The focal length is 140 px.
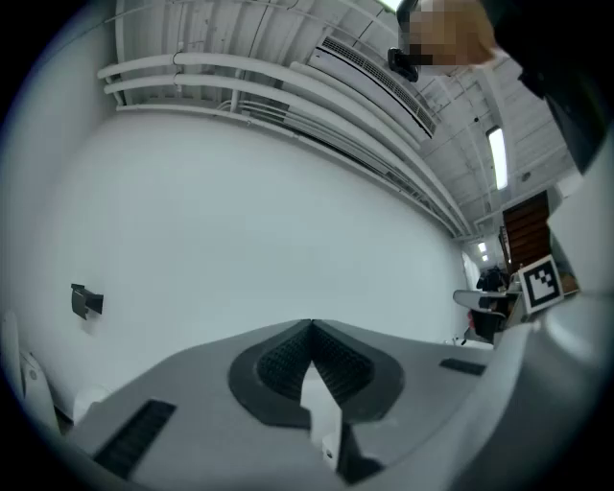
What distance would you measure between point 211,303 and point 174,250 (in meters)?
0.31

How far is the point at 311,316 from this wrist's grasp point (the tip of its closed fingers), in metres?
0.69

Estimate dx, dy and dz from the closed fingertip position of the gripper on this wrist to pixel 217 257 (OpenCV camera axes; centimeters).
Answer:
(-43.7, 0.8, 51.4)

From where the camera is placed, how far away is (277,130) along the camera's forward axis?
3.191 ft

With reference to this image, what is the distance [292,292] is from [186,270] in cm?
52.2

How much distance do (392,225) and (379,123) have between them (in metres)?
0.95

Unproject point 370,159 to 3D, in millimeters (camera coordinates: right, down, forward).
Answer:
(643, -865, 1279)

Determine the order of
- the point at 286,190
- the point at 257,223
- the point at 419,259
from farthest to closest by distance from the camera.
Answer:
the point at 419,259 > the point at 286,190 > the point at 257,223

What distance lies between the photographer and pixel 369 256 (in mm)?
1053

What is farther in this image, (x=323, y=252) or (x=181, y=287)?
(x=323, y=252)

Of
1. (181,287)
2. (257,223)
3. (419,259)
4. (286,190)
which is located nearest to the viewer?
(181,287)

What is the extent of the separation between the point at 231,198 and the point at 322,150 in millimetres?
882

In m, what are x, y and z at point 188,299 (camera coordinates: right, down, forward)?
(-0.527, 0.245, 0.514)

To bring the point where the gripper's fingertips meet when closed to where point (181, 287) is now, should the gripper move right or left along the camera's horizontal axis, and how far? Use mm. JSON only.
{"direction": "left", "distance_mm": 572}

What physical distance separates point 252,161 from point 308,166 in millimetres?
435

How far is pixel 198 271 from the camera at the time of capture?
22.43 inches

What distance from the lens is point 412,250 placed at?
54.33 inches

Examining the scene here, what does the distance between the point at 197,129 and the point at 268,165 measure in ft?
2.19

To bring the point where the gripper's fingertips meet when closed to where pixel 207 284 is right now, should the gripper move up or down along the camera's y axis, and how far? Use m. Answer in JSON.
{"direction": "down", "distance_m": 0.127}

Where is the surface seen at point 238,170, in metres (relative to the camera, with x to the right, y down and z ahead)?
(-0.442, -0.478, 0.817)

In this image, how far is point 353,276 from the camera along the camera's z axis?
0.93 meters

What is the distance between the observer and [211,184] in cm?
71.8

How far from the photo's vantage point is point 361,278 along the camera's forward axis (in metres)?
0.95

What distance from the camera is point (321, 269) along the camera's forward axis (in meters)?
0.84

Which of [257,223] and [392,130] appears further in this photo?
[392,130]

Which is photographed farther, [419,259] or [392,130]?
[419,259]

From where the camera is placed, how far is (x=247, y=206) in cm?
77.1
